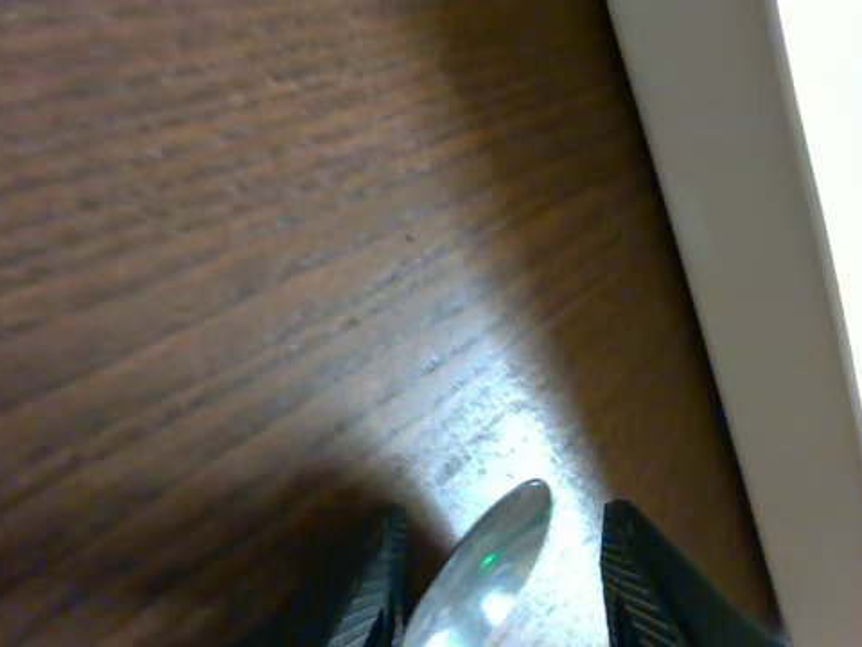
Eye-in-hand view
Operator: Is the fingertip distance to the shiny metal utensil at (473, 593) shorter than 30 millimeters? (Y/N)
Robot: Y.
